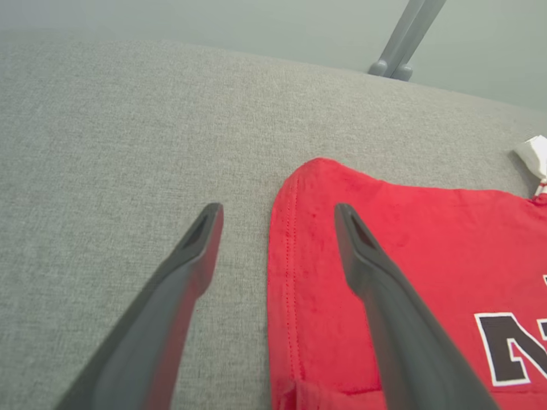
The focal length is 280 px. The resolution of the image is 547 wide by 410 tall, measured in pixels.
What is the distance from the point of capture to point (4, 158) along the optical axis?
18.8 cm

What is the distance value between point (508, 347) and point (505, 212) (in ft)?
0.360

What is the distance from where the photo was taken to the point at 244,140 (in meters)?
0.232

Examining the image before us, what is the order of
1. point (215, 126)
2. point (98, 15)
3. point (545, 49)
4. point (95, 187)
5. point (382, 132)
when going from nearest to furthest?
point (95, 187)
point (215, 126)
point (382, 132)
point (98, 15)
point (545, 49)

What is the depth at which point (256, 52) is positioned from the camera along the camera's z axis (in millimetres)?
601

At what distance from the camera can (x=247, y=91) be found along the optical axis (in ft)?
0.894

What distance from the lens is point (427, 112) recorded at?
31.8 centimetres

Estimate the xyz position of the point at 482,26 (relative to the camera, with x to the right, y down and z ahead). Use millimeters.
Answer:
(451, -385, 566)

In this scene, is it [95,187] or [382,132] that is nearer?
[95,187]

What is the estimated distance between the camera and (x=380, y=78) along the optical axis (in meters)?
0.362

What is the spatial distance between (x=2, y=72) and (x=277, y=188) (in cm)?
28.1

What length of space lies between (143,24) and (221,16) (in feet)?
0.545

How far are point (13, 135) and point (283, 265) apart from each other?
0.225 metres

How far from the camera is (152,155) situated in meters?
0.208

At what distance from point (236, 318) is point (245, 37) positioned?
1.962 ft

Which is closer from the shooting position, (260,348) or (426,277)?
(260,348)

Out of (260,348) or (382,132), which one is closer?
(260,348)

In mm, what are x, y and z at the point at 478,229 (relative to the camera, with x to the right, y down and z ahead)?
(167, 20, 224)

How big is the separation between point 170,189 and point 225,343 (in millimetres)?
108

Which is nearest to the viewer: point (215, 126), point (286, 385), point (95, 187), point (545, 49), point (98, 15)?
point (286, 385)

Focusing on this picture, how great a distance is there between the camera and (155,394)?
59mm

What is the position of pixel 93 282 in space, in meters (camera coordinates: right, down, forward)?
(-0.103, 0.045, 0.156)

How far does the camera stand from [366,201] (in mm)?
213
